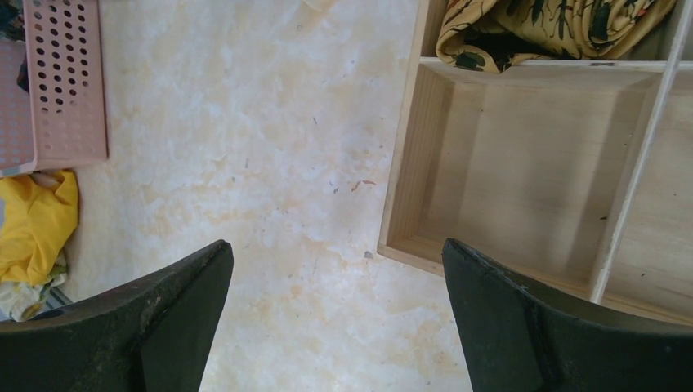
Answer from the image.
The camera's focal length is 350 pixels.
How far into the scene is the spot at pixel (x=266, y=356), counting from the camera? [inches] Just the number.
13.6
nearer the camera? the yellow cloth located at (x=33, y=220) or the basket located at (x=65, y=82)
basket
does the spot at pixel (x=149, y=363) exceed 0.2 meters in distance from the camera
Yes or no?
no
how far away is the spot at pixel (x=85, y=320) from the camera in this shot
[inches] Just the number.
2.7
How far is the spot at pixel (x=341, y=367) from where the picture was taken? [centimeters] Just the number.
29.5
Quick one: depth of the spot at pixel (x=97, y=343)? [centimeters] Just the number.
6.7
